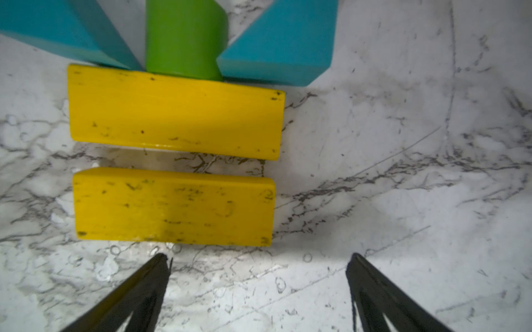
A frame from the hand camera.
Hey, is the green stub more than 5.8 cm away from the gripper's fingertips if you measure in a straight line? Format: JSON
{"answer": true}
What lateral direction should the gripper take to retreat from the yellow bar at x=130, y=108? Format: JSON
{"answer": "right"}
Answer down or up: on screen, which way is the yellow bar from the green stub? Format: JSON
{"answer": "down"}
